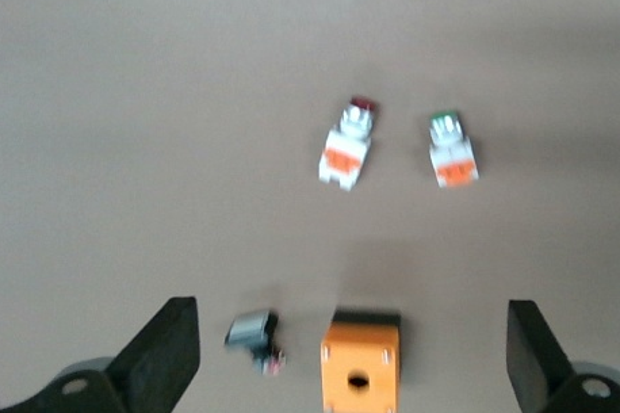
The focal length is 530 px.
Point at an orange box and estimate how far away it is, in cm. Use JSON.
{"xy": [362, 339], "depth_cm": 50.2}
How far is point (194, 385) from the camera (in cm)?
59.6
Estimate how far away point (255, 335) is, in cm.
53.8
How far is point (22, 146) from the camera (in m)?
0.55
